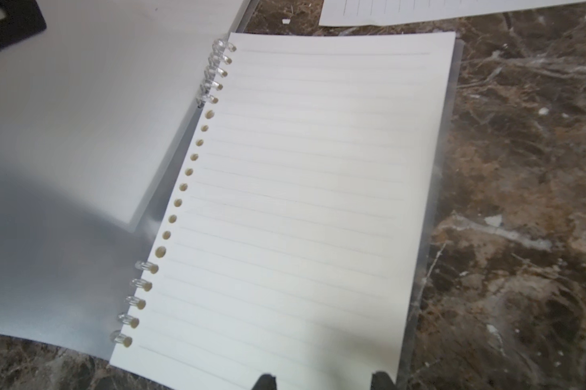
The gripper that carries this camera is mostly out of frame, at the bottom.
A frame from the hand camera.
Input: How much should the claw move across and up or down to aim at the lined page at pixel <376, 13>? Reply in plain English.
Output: Move the gripper 3.2 cm right and 12.9 cm up.
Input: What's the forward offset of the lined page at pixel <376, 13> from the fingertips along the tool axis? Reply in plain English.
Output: It's 14.9 cm.
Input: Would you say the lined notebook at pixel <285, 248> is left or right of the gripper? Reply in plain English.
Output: For the lined notebook at pixel <285, 248>, it's left.
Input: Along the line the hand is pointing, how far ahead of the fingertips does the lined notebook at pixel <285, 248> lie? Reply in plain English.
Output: 6.2 cm from the fingertips.
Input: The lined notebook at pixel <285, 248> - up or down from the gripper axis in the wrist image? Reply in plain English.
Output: Head up to aim at the lined notebook at pixel <285, 248>.
